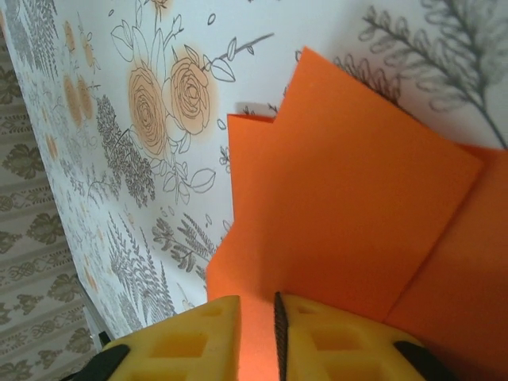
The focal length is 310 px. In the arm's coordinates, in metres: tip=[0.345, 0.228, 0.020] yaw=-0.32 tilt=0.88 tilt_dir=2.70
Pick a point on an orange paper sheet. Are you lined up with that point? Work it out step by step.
Orange paper sheet: pixel (353, 190)
Where the gripper would land if it went straight down: (268, 303)
Error right in the picture ≈ 0.025 m
Error up in the picture ≈ 0.043 m
Picture right, in the arm's axes = (cos(yaw), sin(yaw)) = (cos(-0.32), sin(-0.32)) = (0.949, -0.315)
Picture up, in the arm's axes = (-sin(yaw), cos(yaw)) = (0.315, 0.949)
Move = error right × picture right + error up × picture up = 0.025 × (0.949, -0.315) + 0.043 × (0.315, 0.949) = (0.037, 0.033) m
New position = tip + move = (0.345, 0.228) + (0.037, 0.033) = (0.382, 0.261) m
Distance to move = √(0.037² + 0.033²) = 0.050 m
Lined up (within 0.02 m)? 0.050 ≥ 0.02, so no
